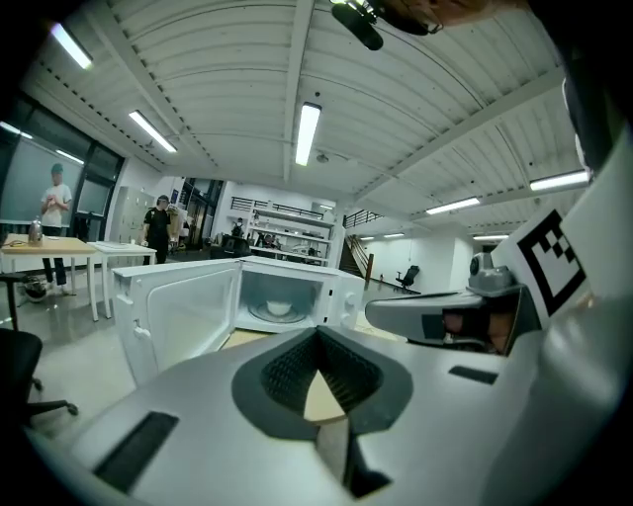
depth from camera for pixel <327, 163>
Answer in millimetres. 2702 mm
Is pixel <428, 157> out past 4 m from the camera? no
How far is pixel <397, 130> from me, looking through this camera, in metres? 1.560 m
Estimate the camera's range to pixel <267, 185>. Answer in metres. 3.504 m
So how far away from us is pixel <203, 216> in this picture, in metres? 4.470 m
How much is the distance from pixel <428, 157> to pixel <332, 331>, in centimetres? 271.4 cm
